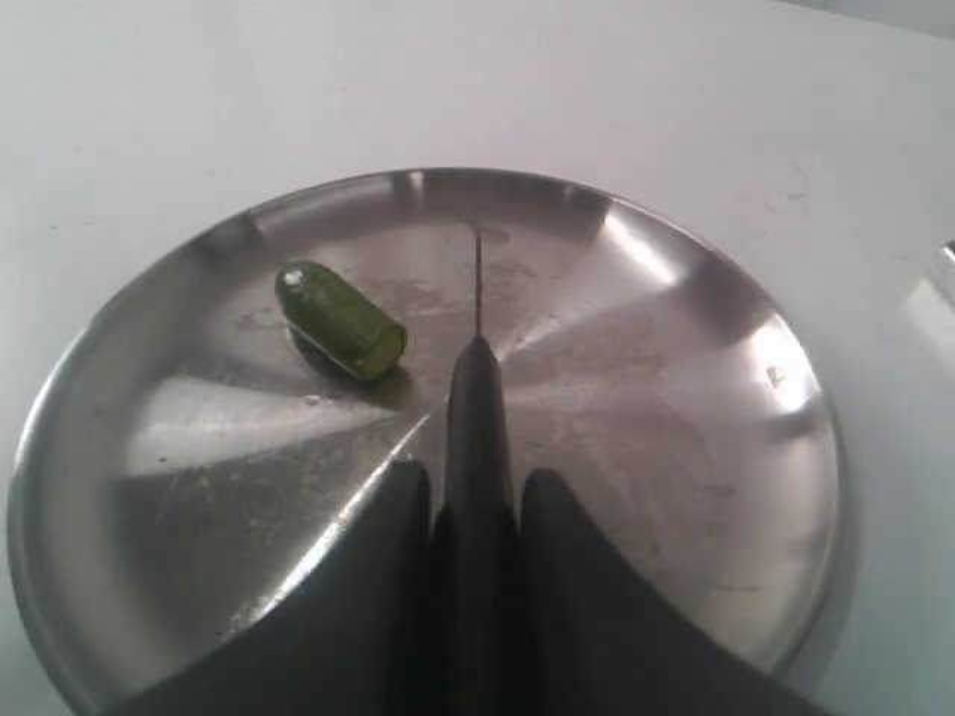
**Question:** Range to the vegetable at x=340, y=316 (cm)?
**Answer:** 25.5 centimeters.

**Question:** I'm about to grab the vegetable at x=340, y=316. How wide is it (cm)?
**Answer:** 2.5 centimeters.

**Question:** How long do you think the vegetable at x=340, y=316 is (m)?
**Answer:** 0.056 meters.

